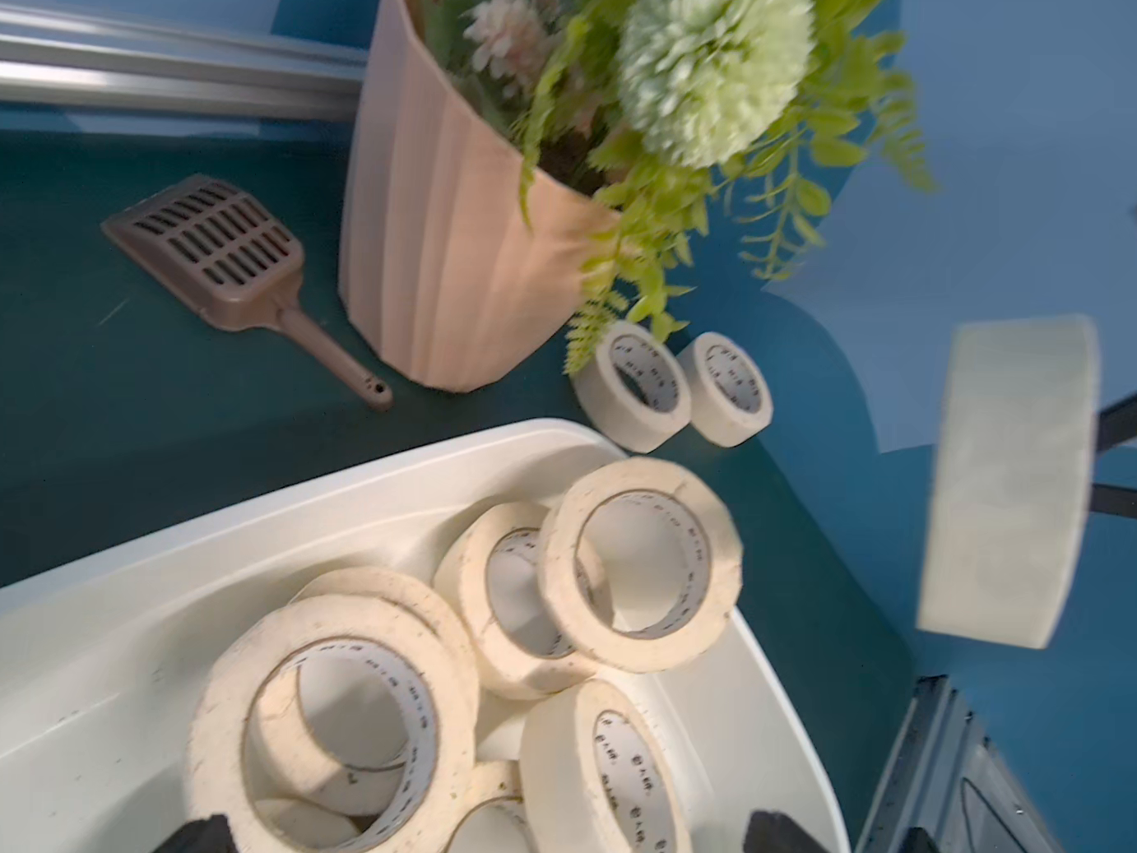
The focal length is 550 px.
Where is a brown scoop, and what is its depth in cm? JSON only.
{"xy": [215, 248], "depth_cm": 33.2}
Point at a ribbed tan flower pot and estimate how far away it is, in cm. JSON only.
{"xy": [457, 286], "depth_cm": 32.4}
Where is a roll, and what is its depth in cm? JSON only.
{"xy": [605, 817], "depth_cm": 25.6}
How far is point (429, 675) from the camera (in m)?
0.241
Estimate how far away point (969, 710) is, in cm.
56.4
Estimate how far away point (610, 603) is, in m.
0.359
